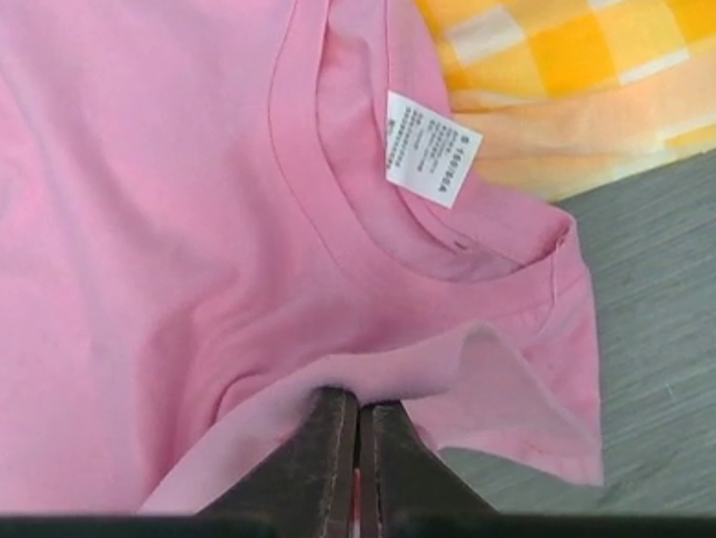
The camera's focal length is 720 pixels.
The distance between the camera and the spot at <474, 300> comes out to 28.8 cm.
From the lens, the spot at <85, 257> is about 31.4 cm away.
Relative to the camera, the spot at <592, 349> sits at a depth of 27.9 cm.
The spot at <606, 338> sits 28.4 cm from the camera.
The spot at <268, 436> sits 15.0 cm from the camera.
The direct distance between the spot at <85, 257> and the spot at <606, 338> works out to 22.2 cm.
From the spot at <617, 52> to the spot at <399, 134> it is 8.8 cm.
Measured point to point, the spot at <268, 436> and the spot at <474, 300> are 15.4 cm apart.
